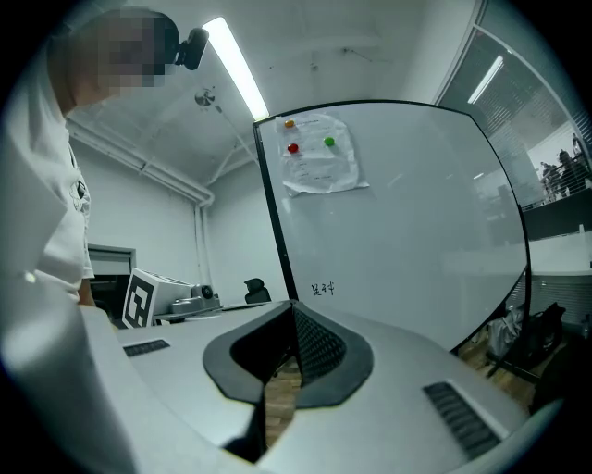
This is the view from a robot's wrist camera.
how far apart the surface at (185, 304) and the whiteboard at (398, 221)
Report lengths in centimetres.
42.5 centimetres
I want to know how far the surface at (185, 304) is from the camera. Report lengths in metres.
0.122 metres
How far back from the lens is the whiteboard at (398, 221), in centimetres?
29.5 centimetres
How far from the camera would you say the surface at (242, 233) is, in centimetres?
242.2 centimetres
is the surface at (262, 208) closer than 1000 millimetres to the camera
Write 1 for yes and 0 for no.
0
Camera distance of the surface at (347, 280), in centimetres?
29.2 centimetres
